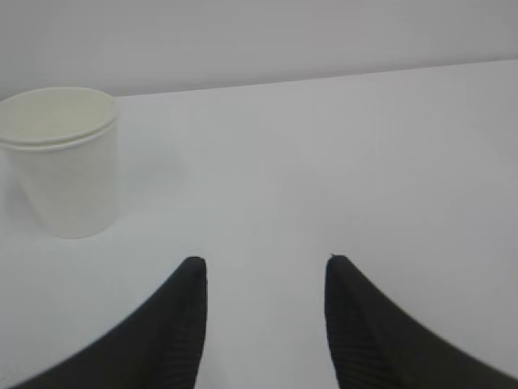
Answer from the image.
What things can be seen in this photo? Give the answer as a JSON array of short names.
["white lidded cup", "pale flat surface", "two dark gripper fingers"]

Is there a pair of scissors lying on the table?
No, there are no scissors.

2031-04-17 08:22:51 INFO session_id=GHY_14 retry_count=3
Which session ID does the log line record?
GHY_14

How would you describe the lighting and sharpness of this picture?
The lighting is dim and grey, and the image is rather soft with little contrast.

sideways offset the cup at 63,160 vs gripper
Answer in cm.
left by 11.7 cm

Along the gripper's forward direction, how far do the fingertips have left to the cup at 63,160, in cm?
12.1 cm

